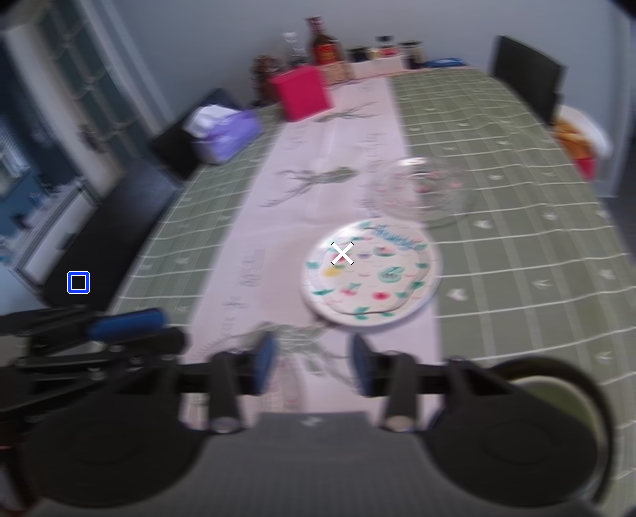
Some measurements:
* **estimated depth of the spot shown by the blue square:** 17.0 inches.
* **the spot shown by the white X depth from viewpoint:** 14.1 inches.
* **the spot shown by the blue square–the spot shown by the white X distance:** 19.0 inches.
